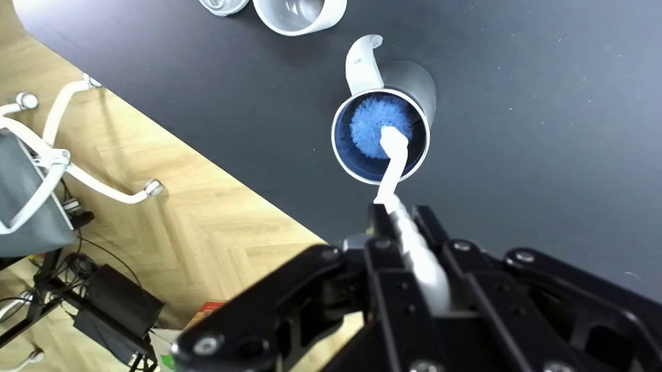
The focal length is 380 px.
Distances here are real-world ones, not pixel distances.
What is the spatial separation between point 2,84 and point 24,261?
3.117ft

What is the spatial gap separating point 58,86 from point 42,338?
1.599 m

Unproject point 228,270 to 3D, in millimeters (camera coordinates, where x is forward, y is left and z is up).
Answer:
(1728, 473, -379)

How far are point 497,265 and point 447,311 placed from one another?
0.084ft

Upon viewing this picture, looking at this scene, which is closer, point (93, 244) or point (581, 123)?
point (581, 123)

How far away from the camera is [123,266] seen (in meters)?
1.874

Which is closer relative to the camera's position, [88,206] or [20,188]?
[20,188]

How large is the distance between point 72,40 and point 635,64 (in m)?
0.810

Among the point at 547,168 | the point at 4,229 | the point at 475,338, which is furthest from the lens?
the point at 4,229

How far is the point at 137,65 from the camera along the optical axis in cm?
61.0

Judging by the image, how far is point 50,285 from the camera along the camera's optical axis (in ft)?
5.878

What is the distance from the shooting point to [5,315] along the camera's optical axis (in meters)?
1.967

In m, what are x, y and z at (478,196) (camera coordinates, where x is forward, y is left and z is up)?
(0.562, -0.215, -0.012)

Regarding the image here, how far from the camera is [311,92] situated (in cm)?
56.0

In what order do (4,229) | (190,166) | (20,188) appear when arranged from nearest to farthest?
(4,229), (20,188), (190,166)

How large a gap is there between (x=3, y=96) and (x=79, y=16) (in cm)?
147.2

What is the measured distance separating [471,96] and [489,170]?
0.111m

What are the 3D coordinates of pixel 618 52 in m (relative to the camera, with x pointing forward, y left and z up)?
(0.454, -0.341, 0.162)

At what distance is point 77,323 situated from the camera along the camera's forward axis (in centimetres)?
193.5

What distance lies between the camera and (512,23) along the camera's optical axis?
468mm

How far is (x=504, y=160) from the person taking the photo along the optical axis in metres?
0.533

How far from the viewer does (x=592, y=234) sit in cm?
54.6

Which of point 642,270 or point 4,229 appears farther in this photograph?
point 4,229
